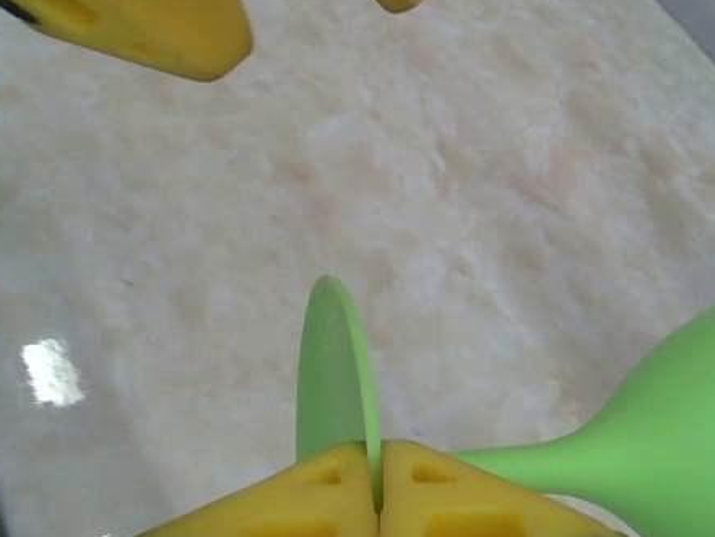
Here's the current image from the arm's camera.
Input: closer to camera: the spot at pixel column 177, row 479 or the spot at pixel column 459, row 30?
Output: The spot at pixel column 177, row 479.
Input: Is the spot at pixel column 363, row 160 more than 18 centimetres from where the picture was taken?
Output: Yes.
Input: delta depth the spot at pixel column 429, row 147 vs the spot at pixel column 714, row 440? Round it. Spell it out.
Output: Thirty-two centimetres.
